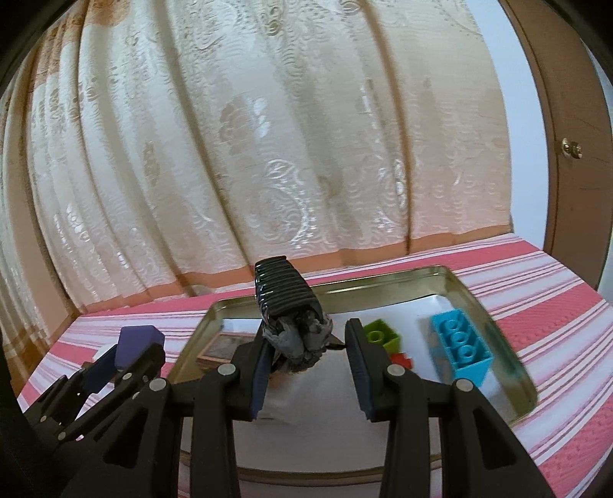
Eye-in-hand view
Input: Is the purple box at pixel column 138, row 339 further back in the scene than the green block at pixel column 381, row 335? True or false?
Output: False.
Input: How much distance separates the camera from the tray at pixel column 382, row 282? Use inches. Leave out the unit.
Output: 10.3
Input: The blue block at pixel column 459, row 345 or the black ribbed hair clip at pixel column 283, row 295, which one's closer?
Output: black ribbed hair clip
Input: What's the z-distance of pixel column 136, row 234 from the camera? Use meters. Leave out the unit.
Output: 0.345
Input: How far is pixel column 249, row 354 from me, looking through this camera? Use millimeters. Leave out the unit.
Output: 88
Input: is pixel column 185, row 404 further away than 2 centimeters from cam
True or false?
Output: True.
